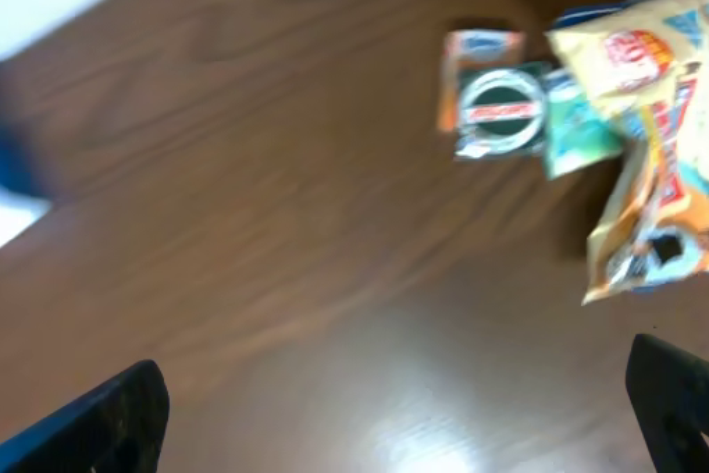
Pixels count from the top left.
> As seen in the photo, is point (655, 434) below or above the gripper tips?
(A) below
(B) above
(A)
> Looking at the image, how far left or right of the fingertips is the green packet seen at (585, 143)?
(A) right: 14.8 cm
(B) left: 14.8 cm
(A)
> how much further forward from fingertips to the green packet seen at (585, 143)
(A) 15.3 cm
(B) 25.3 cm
(B)
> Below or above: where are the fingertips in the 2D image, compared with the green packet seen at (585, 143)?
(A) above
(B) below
(B)
